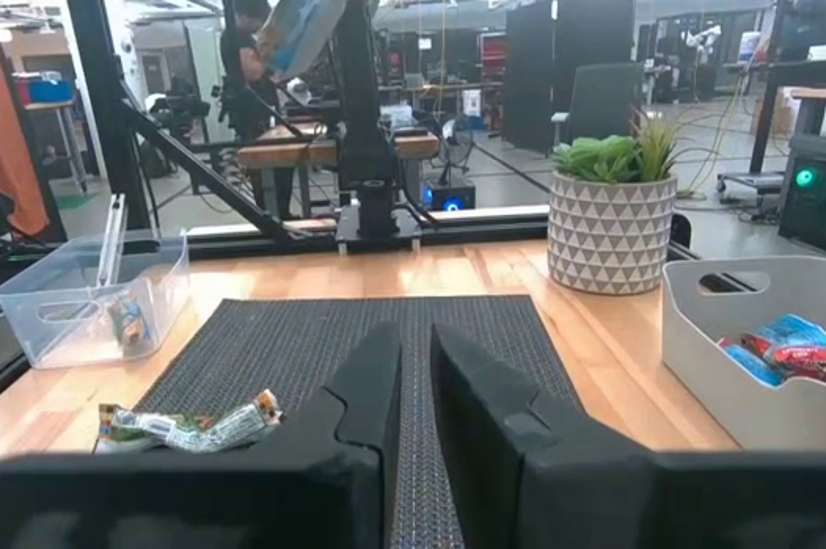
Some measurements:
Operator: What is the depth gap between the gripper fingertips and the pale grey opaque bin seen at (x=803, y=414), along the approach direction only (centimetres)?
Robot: 13.5 centimetres
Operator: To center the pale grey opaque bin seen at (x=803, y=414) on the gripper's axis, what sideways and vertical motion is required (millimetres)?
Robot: Right 226 millimetres and down 119 millimetres
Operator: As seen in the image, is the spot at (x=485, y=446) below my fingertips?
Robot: Yes
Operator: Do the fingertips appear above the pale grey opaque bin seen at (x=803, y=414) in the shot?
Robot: Yes
